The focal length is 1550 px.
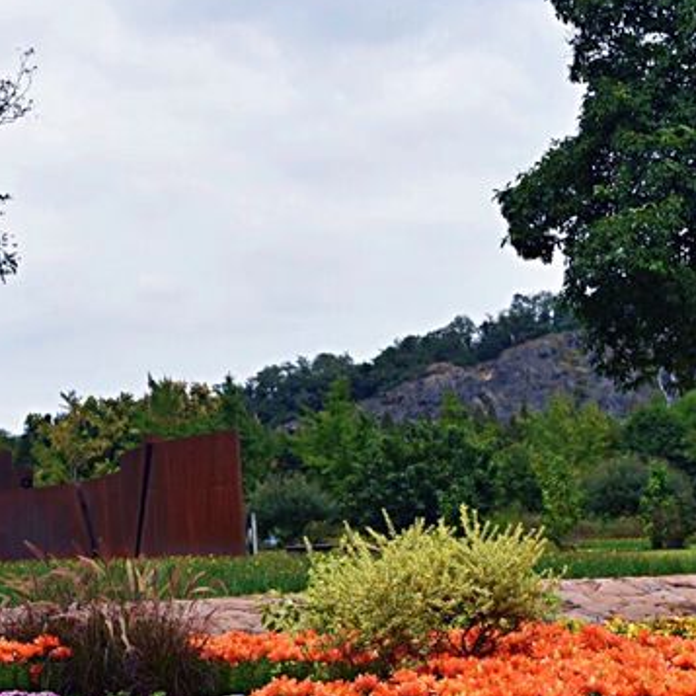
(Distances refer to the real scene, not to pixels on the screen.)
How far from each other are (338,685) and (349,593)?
34.7 inches

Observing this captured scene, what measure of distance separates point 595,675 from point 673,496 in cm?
2651

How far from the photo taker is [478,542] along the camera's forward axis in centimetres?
661

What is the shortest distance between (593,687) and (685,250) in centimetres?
793

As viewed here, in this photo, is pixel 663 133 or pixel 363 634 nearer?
pixel 363 634

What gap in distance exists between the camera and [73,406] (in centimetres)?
4007

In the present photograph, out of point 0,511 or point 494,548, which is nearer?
point 494,548

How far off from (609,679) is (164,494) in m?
16.2

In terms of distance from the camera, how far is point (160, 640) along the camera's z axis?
7356mm

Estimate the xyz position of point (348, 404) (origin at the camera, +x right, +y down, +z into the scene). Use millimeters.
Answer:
(-2, 1500, 40945)

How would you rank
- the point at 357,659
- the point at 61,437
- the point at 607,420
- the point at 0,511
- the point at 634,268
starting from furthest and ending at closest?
the point at 607,420 > the point at 61,437 > the point at 0,511 > the point at 634,268 > the point at 357,659

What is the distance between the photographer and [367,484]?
92.9 ft

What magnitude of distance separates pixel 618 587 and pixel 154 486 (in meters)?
10.2

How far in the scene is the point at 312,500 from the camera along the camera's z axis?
1293 inches

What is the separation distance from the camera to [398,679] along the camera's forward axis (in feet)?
18.9

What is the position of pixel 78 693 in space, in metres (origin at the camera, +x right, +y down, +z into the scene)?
(-1.31, 1.67, 7.39)

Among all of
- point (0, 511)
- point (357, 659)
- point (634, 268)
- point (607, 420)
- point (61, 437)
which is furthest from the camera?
point (607, 420)

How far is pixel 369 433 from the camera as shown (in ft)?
117

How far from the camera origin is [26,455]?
50.0 m

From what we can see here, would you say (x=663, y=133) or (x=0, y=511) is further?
(x=0, y=511)

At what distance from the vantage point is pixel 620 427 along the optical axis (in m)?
47.3

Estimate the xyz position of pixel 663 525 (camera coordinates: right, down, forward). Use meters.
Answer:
(5.19, 2.92, 25.55)

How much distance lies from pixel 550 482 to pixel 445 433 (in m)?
2.17
